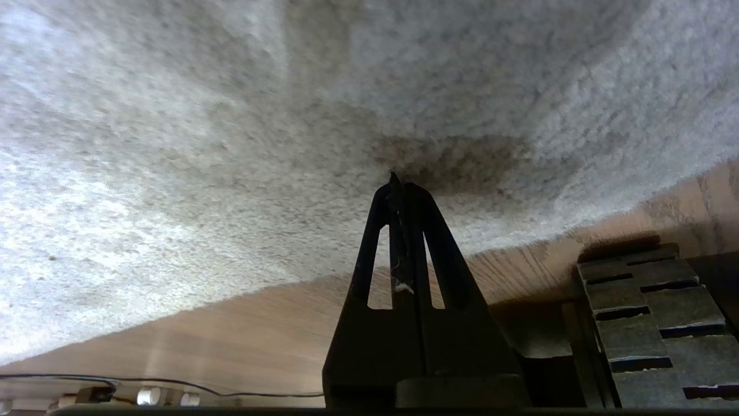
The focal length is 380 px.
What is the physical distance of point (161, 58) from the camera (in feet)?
0.362

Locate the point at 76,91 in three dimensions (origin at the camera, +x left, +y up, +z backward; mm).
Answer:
(95, 41, -121)

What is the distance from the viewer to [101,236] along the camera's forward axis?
0.211m

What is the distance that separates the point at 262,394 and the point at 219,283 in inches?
37.26

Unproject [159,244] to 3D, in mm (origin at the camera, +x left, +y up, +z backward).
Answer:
(124, -16, -221)

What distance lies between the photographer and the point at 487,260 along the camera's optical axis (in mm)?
255

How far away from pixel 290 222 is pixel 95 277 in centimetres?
16.7

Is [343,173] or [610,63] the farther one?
[343,173]

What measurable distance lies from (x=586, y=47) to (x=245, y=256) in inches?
8.20

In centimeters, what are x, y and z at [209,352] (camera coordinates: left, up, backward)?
(23.1, -19.6, -54.2)

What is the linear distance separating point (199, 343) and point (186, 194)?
0.390 metres

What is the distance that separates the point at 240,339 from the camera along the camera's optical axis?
0.474 m

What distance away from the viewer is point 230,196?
17.8 cm

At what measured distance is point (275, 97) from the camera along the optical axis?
0.125 metres

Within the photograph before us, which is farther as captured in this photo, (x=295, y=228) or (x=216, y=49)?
(x=295, y=228)

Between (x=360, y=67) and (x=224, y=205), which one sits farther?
(x=224, y=205)

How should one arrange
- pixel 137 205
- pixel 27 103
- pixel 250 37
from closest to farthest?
1. pixel 250 37
2. pixel 27 103
3. pixel 137 205

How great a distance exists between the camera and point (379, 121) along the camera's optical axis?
13.6cm

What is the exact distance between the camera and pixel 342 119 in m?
0.135

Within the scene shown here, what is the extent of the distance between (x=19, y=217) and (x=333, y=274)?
18.1 cm

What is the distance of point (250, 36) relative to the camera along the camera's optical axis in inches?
4.12

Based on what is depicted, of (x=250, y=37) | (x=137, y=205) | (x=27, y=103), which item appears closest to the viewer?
(x=250, y=37)

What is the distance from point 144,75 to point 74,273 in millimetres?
210
